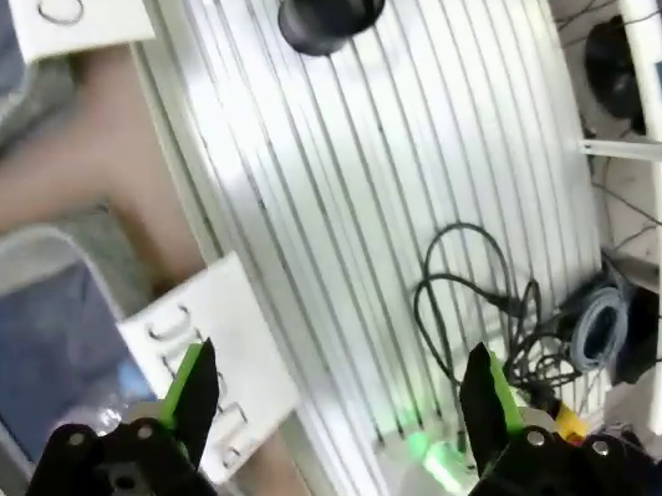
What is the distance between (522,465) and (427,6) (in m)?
0.497

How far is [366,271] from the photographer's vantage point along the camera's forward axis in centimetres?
50.9

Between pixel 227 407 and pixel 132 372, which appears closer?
pixel 227 407

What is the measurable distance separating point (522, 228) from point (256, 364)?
39.7 centimetres

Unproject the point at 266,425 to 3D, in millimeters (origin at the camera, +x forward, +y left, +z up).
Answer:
(305, 45, -128)

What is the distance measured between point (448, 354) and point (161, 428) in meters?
0.508

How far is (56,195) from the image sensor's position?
0.938 ft

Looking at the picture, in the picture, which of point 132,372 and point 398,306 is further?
point 398,306

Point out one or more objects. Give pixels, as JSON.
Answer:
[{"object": "PLASTIC sign", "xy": [223, 369]}]

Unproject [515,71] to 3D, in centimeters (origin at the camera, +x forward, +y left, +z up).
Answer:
(49.9, -23.1, 21.8)

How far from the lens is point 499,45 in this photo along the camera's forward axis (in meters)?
0.487

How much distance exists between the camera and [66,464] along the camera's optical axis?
0.079 m

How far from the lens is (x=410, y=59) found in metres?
0.468

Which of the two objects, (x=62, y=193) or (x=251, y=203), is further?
(x=251, y=203)

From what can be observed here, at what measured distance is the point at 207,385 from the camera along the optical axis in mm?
131

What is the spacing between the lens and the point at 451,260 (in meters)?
0.531

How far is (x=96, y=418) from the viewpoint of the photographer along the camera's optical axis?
12.80 inches

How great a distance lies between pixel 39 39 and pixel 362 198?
1.191ft
